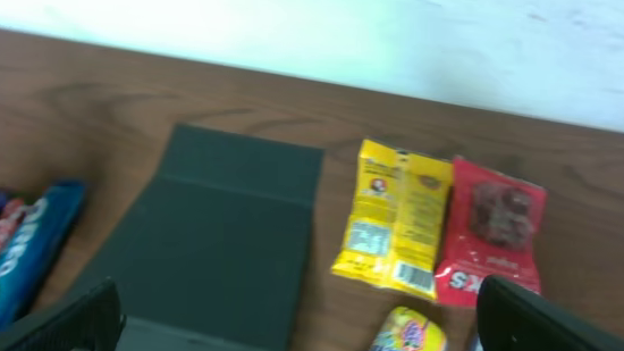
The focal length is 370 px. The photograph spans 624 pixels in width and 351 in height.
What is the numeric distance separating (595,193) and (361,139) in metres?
0.29

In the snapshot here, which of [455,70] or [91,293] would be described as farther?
[455,70]

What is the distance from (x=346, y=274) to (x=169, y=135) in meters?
0.28

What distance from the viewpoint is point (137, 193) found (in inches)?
17.20

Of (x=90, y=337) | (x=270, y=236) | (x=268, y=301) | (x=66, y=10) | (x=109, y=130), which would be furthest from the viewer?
(x=66, y=10)

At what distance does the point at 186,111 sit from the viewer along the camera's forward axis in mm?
491

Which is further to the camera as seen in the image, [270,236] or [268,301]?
[270,236]

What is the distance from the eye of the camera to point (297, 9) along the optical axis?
45.5cm

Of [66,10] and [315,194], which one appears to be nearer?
[315,194]

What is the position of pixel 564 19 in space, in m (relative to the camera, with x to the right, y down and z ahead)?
(0.270, -0.167, 0.405)

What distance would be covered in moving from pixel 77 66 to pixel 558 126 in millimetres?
680

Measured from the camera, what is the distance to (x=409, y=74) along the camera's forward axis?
1.677 feet

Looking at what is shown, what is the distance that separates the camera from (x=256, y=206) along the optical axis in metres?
0.42

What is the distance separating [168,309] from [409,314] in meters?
0.22

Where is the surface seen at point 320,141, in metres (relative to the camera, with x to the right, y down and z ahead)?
(0.010, -0.044, 0.481)

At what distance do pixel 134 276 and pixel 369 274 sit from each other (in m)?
0.23

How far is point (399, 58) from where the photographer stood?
1.611 ft

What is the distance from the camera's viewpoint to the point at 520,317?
8.0cm

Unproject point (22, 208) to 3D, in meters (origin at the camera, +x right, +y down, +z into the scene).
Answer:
(-0.339, 0.039, 0.410)

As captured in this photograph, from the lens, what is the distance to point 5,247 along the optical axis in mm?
381

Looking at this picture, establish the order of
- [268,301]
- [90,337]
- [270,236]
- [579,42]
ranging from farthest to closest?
[579,42], [270,236], [268,301], [90,337]

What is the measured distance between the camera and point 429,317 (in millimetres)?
396

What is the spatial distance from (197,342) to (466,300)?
0.27m
